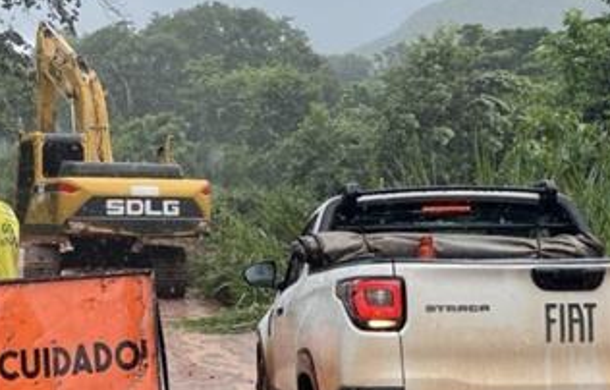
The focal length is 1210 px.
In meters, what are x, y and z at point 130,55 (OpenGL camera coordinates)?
(-10.03, 8.05, -69.44)

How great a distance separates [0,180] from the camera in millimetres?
39837

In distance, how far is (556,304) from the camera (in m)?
4.96

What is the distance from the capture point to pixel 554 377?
4.93 metres

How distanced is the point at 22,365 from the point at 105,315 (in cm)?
59

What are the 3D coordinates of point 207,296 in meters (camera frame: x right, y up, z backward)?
(-1.59, -1.66, -19.70)

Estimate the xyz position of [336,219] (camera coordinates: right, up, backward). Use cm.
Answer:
(18, -14, -696)

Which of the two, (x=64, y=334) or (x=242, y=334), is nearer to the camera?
(x=64, y=334)

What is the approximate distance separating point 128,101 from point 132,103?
0.38 metres

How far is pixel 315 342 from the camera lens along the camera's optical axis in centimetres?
554

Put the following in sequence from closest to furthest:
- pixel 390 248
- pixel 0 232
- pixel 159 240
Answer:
1. pixel 390 248
2. pixel 0 232
3. pixel 159 240

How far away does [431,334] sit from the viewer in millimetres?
4867

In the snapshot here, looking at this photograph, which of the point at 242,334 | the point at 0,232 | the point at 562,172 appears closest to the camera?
the point at 0,232

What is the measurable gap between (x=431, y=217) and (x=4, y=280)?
256 cm

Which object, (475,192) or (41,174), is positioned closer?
(475,192)

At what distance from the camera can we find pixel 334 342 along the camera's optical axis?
16.7 feet

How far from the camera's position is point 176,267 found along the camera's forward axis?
19.0m

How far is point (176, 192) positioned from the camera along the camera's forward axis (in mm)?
18125

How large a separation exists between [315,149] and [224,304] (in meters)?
16.5

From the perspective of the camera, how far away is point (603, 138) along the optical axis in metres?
13.7

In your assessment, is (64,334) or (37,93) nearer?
(64,334)

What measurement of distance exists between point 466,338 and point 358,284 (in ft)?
1.57

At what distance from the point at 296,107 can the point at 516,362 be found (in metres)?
46.1
